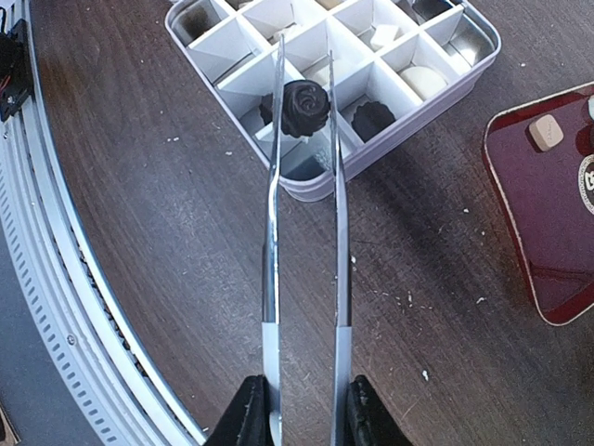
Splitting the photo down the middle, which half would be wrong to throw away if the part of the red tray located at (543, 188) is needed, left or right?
right
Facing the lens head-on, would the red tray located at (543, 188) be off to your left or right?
left
